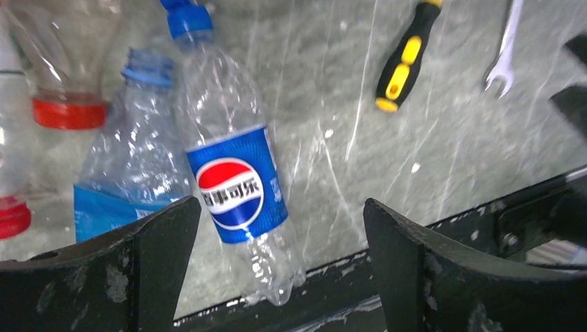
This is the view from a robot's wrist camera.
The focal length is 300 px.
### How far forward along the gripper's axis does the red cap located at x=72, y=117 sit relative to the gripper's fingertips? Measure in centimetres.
6.3 centimetres

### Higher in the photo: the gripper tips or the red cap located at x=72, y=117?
the red cap located at x=72, y=117

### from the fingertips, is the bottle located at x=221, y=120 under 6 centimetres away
no

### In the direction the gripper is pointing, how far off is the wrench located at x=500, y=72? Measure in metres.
0.192 metres

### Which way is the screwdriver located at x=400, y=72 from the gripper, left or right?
right

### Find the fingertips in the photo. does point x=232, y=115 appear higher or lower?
higher

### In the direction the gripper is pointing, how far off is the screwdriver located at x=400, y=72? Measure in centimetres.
14.2 centimetres

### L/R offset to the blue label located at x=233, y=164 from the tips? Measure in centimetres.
left: 3.6 centimetres

